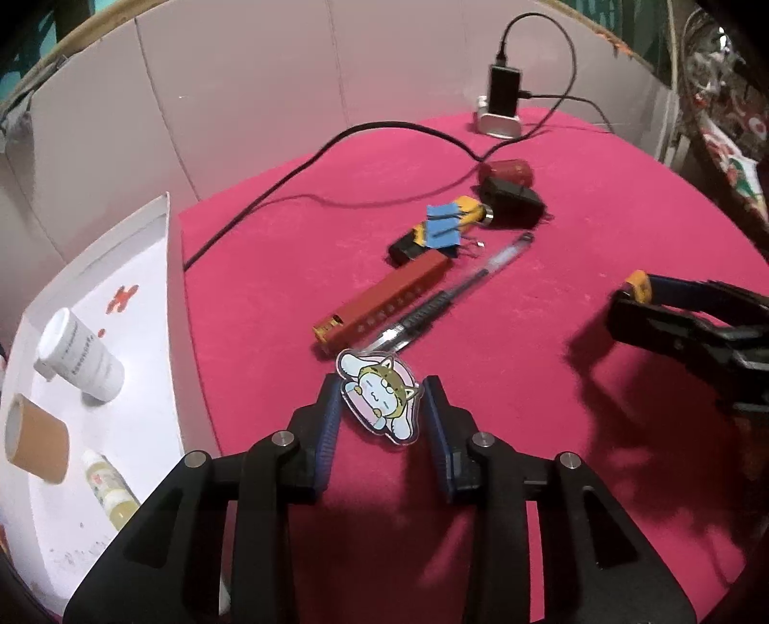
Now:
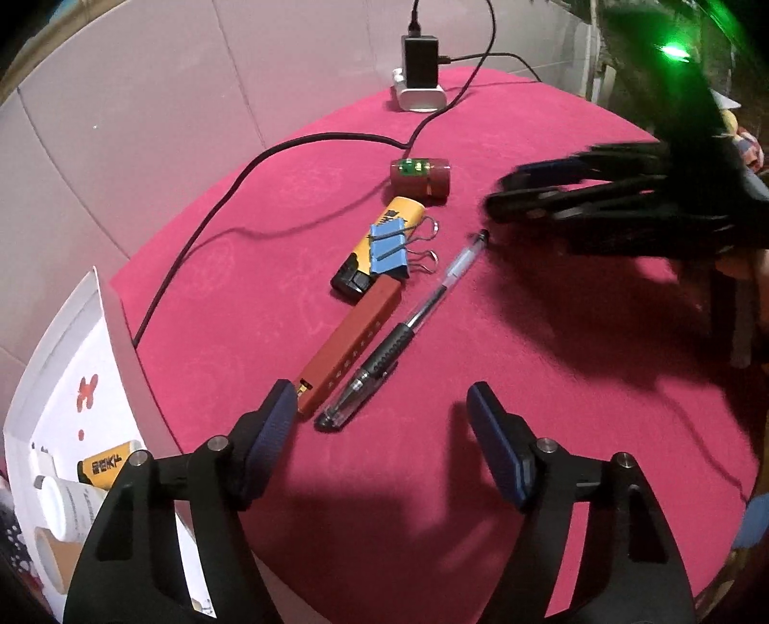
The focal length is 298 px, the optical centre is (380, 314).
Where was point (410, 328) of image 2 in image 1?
[447, 298]
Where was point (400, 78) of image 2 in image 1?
[483, 104]
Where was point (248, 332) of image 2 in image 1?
[300, 275]
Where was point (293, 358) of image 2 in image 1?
[334, 303]
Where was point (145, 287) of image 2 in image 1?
[210, 225]
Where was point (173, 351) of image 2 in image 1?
[222, 278]
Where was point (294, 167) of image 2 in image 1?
[374, 158]
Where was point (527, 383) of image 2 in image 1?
[554, 376]
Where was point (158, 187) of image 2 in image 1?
[245, 145]
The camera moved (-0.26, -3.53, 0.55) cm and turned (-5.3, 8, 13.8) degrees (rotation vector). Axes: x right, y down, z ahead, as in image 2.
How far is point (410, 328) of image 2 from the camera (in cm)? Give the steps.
In image 1: (447, 298)
Lens distortion: small
Without the rotation = (447, 298) rotated by (5.3, -8, -13.8) degrees = (396, 260)
Disparity in y = 260 - 328 = -68 px
Pixels from centre = 260 - 314 = -54 px
Depth = (focal length * move down - pixels from centre * move ahead) / disparity = (298 * (-3.53) - (-54) * 0.55) / (-68) = (-1051.94 - (-29.7)) / (-68) = -1022.24 / (-68) = 15.0 cm
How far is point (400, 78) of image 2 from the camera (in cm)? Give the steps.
In image 1: (483, 104)
Lens distortion: too large to triangulate
Depth ~ 29.2 cm
